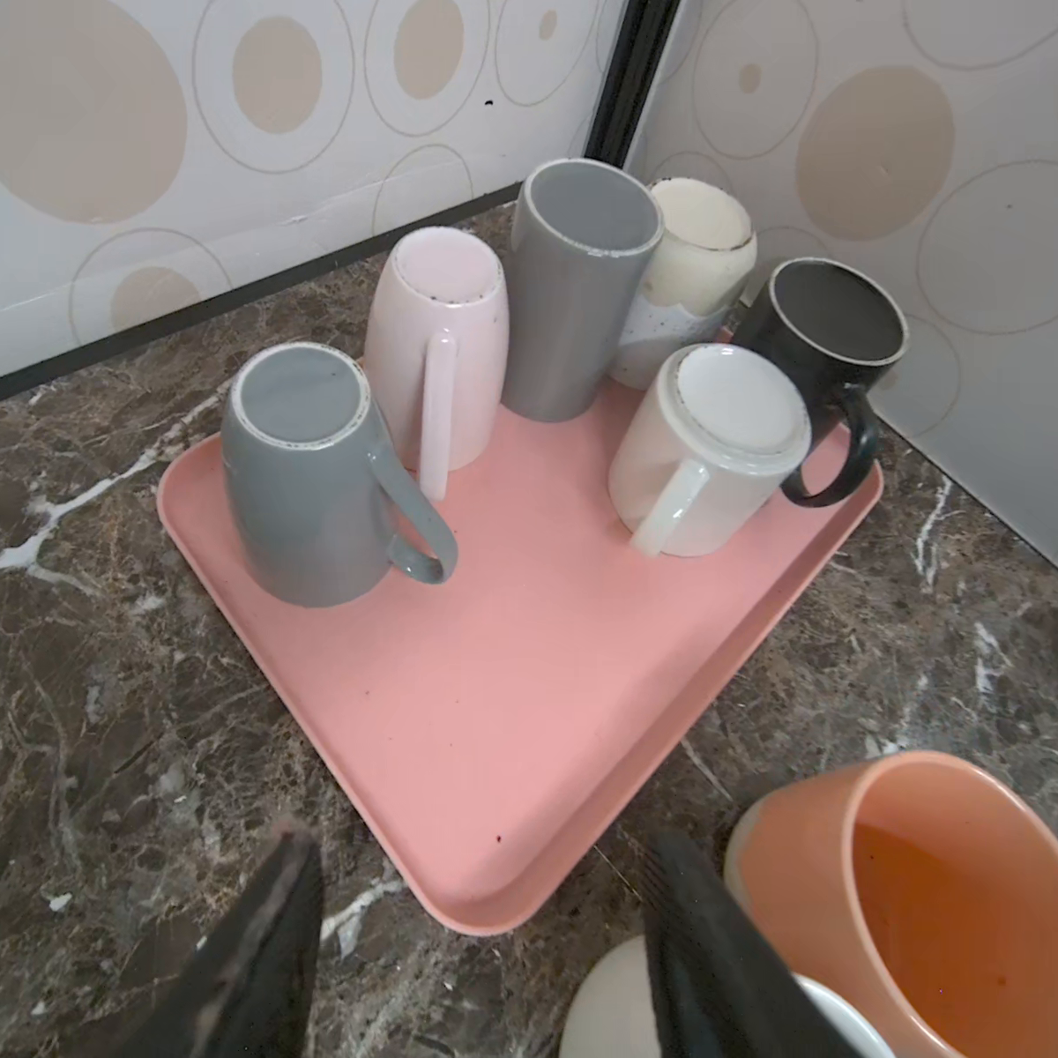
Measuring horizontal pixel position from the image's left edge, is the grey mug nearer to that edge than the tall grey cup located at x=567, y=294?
yes
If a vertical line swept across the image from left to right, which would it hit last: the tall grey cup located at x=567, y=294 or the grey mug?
the tall grey cup
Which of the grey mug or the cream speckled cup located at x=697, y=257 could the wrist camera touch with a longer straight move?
the cream speckled cup
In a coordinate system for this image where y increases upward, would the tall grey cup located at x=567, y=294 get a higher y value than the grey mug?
yes
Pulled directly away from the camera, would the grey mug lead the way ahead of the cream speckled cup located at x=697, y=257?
no
